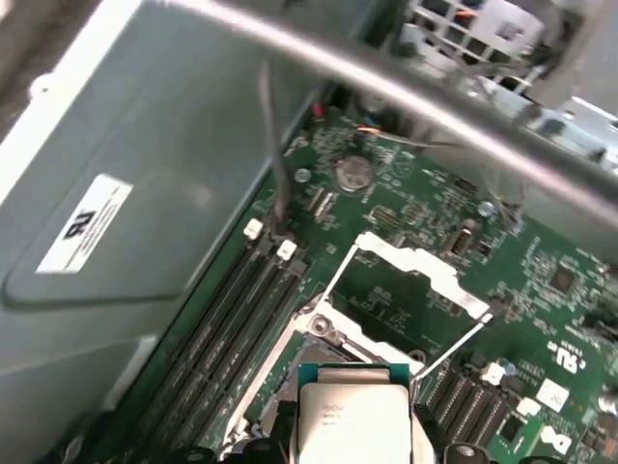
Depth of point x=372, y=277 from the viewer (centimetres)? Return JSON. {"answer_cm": 20.4}
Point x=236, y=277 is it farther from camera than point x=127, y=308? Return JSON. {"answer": true}
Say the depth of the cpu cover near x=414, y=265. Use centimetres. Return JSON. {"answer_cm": 15.4}
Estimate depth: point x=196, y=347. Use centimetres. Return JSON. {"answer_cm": 20.4}
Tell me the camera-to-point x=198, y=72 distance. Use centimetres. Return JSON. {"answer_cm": 11.1}
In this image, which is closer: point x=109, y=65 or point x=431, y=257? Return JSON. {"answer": "point x=109, y=65"}
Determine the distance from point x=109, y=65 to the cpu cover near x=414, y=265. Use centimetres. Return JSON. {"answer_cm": 12.3}
